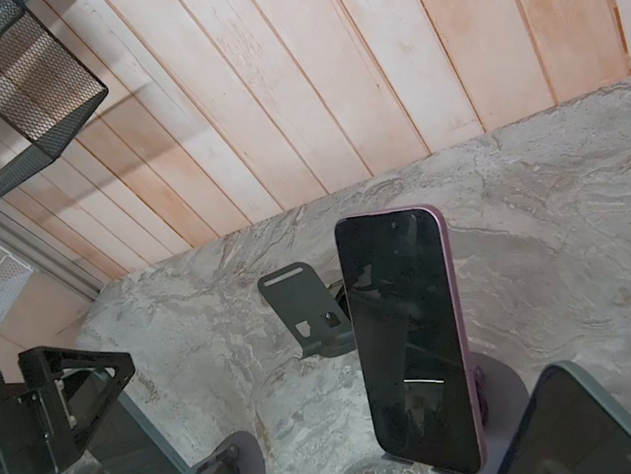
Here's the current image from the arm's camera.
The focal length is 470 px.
farther from lens, pixel column 208, row 170 or pixel column 502, row 14 - Pixel column 208, row 170
depth to pixel column 548, row 376 - 20cm
measured depth of pixel column 457, row 109 - 50cm
less depth (pixel column 262, row 117 vs pixel column 362, row 43) - Pixel column 362, row 43
camera range to pixel column 454, row 122 - 51cm
distance between pixel column 502, row 14 and pixel column 454, row 122 - 12cm
